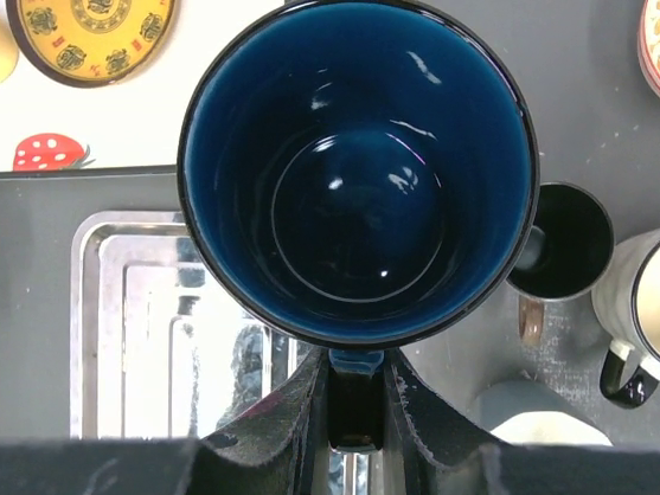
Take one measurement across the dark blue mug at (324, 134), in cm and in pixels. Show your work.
Physical size ≈ 8.4 cm
Edge pixels: (232, 42), (485, 295)
Size in the image = √((485 − 232)² + (295 − 42)²) = 358 px
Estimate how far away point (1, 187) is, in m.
0.406
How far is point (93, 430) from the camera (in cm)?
39.8
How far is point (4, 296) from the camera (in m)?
0.409
